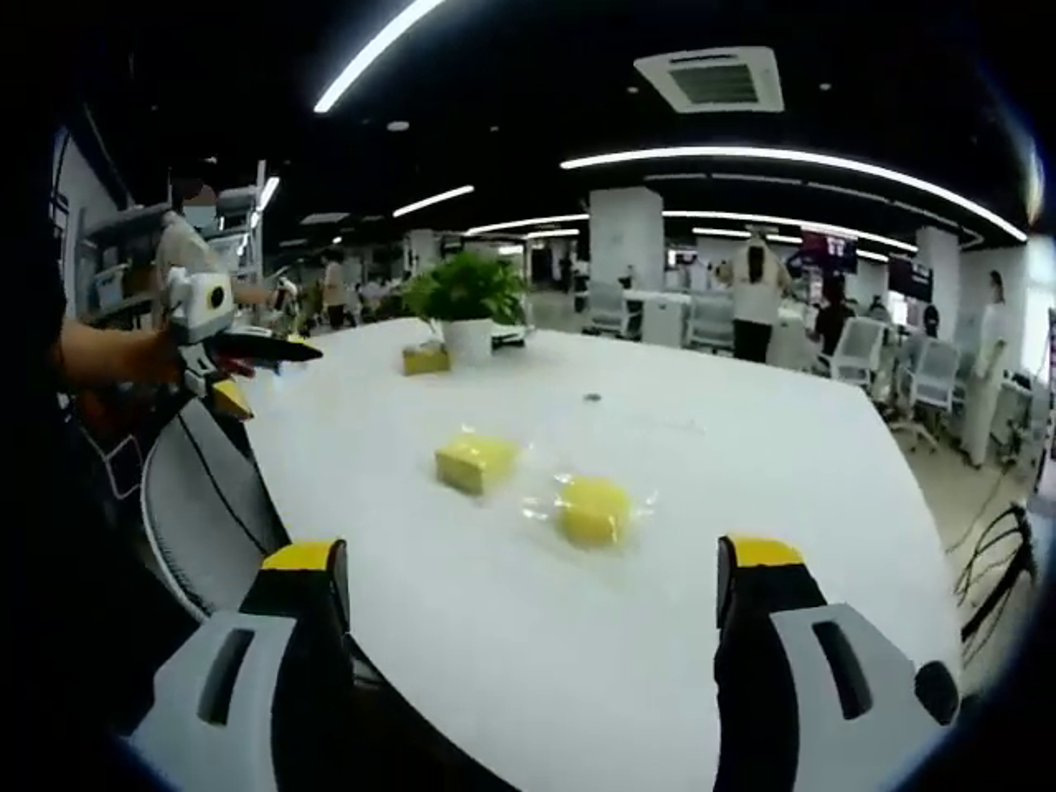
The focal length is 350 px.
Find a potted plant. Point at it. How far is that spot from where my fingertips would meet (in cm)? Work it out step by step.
Where the fingertips would meet: at (559, 533), depth ~ 12.8 cm
Potted plant: at (471, 292), depth ~ 90.3 cm
Ahead = object depth - fingertip depth = 90.3 - 12.8 = 77.5 cm
Right of the fingertips ~ -17.1 cm
Down from the fingertips ~ -31.8 cm
Distance = sqrt(ahead**2 + right**2 + down**2) = sqrt(77.5**2 + (-17.1)**2 + (-31.8)**2) = 85.5 cm
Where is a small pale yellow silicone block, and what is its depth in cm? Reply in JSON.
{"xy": [596, 507], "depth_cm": 33.4}
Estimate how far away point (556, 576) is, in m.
0.29
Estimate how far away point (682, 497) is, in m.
0.39
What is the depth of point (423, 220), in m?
4.92
